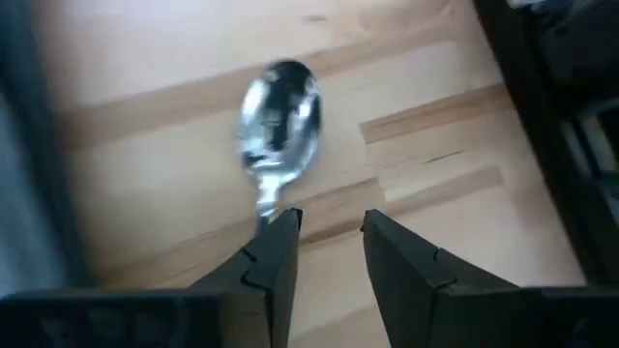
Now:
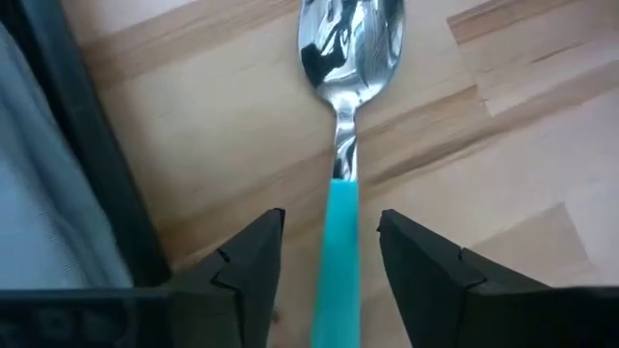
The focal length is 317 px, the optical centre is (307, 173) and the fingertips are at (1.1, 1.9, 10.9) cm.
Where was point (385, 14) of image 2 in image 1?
[311, 116]
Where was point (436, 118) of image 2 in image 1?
[342, 200]
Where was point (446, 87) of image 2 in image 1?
[352, 177]
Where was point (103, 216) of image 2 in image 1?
[59, 260]
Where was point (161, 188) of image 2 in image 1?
[107, 238]
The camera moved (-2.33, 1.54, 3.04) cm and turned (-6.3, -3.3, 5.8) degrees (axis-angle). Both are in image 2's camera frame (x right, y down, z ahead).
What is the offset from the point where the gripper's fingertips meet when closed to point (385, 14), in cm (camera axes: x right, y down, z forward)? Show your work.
Match in image 1: (311, 116)
Lens distortion: small
Corrected for the turn = (311, 116) rotated by (6.3, 3.3, -5.8) degrees = (322, 78)
Parallax in y = 78 − 14 = 64 px
Pixels from centre = 78 − 173 = -95 px
Depth = (focal length × move down − pixels from centre × move ahead) / parallax = (317 × 1.54 − (-95) × 3.04) / 64 = (488.18 − (-288.8)) / 64 = 776.98 / 64 = 12.1 cm
Right of the camera = (x − centre x) × depth / focal length = (385 − 307) × 12.1 / 317 = 3.0 cm
Down from the camera = (y − centre y) × depth / focal length = (14 − 173) × 12.1 / 317 = -6.1 cm
Offset = (right, down, depth) − fingertips = (3.0, -6.1, 12.1) − (1.1, 1.9, 10.9) = (1.9, -8.0, 1.2) cm
Would closing now pinch that exact spot? no
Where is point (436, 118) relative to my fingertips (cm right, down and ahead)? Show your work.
Match in image 1: (342, 200)
Lens distortion: small
Corrected for the turn = (342, 200) rotated by (6.3, 3.3, -5.8) degrees = (361, 161)
Parallax in x = 361 − 436 = -75 px
Pixels from centre = 361 − 307 = 54 px
Depth = (focal length × move right − pixels from centre × move ahead) / parallax = (317 × (-2.33) − 54 × 3.04) / (-75) = (-738.61 − 164.16) / (-75) = -902.77 / (-75) = 12.0 cm
Right of the camera = (x − centre x) × depth / focal length = (436 − 307) × 12.0 / 317 = 4.9 cm
Down from the camera = (y − centre y) × depth / focal length = (118 − 173) × 12.0 / 317 = -2.1 cm
Offset = (right, down, depth) − fingertips = (4.9, -2.1, 12.0) − (1.1, 1.9, 10.9) = (3.8, -4.0, 1.1) cm
Would closing now pinch that exact spot? no
